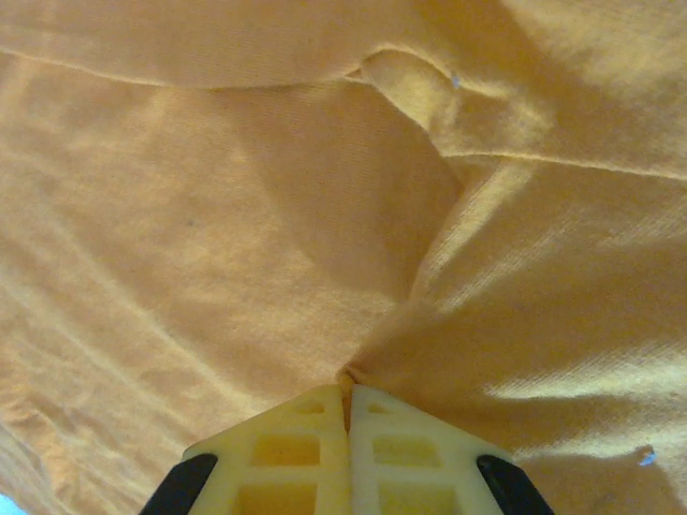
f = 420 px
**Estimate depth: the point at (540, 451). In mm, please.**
91

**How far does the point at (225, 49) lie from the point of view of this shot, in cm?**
9.5

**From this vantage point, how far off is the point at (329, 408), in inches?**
3.1

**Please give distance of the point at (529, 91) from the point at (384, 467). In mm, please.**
65

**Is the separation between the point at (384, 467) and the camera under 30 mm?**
No.

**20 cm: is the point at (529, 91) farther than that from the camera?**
No.

